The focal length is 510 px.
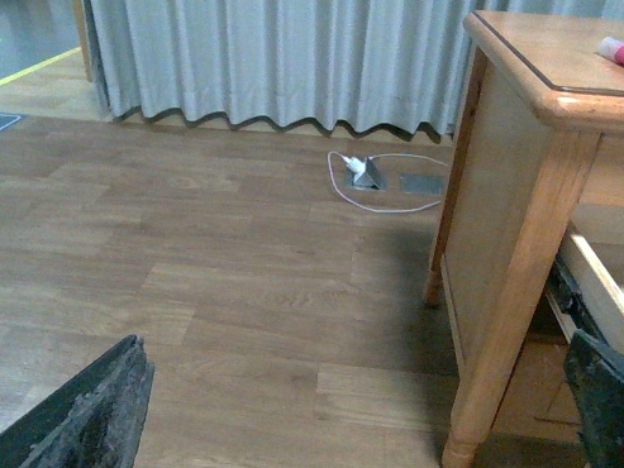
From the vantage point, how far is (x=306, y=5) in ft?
5.046

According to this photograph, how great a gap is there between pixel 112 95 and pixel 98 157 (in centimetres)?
31.4

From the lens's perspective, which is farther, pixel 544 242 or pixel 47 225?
pixel 47 225

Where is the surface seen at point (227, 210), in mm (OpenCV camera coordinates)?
(-211, -58, 1260)

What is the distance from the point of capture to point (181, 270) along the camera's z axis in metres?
1.045

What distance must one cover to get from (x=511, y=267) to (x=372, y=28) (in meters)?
1.256

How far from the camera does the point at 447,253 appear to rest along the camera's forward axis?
0.874 meters

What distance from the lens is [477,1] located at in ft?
4.921

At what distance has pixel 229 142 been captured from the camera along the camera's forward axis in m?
1.638

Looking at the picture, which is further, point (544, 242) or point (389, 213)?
point (389, 213)

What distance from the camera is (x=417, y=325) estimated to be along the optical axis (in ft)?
3.084

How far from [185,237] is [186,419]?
1.652 feet

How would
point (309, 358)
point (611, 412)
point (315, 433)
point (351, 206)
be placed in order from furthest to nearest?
point (351, 206) → point (309, 358) → point (315, 433) → point (611, 412)

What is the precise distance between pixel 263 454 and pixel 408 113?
129.4 cm

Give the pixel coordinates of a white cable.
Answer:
[356,166]

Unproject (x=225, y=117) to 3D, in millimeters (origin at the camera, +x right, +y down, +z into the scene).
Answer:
(-303, -410, 1785)

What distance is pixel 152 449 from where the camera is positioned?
683 millimetres

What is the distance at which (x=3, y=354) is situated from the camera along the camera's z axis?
82.5 cm
